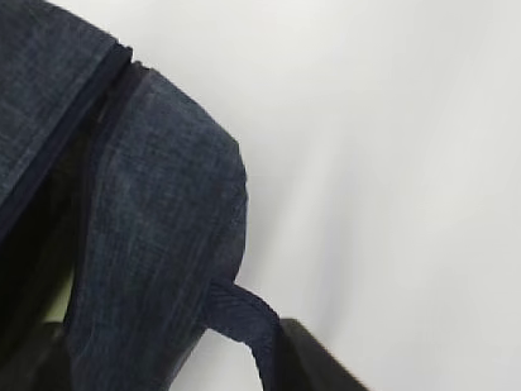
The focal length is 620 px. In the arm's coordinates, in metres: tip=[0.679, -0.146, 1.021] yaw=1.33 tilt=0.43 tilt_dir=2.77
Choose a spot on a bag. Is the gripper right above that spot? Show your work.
Bag: at (0, 157)
Spot straight below the gripper: (153, 324)
Gap right in the picture ≈ -0.040 m
Gap up in the picture ≈ 0.046 m
Picture right, in the arm's axes = (cos(yaw), sin(yaw)) = (cos(1.33), sin(1.33)) = (0.238, 0.971)
Picture up, in the arm's axes = (-sin(yaw), cos(yaw)) = (-0.971, 0.238)
Move = gap right × picture right + gap up × picture up = -0.040 × (0.238, 0.971) + 0.046 × (-0.971, 0.238) = (-0.054, -0.028) m
New position = tip + move = (0.679, -0.146) + (-0.054, -0.028) = (0.625, -0.174) m
Distance to move = √((-0.054)² + (-0.028)²) = 0.061 m
Lined up (within 0.02 m)? 0.061 ≥ 0.02, so no
